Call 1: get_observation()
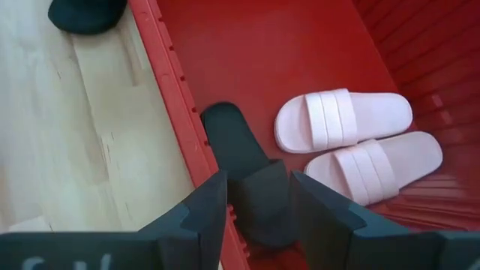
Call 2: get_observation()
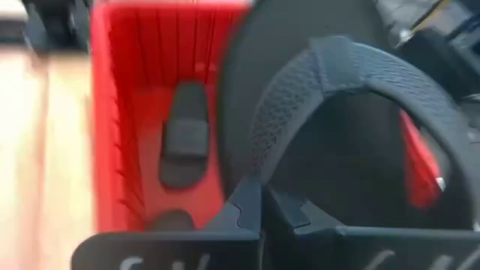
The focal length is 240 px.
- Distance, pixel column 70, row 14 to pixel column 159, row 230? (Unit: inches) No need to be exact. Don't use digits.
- Eighteen inches.
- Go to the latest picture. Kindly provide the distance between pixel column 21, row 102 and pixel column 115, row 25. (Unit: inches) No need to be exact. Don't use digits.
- Ten inches.
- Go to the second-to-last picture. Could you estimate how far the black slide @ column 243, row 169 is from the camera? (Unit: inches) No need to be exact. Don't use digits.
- Fourteen inches.
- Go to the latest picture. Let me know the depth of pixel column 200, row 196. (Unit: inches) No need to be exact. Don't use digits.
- Eighteen inches.
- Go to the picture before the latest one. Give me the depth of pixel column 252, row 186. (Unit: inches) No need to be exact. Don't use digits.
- Thirteen inches.
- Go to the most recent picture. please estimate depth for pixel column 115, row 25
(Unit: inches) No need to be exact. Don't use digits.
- Fifteen inches.
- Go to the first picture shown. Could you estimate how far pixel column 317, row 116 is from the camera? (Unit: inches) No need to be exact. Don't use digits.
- Sixteen inches.
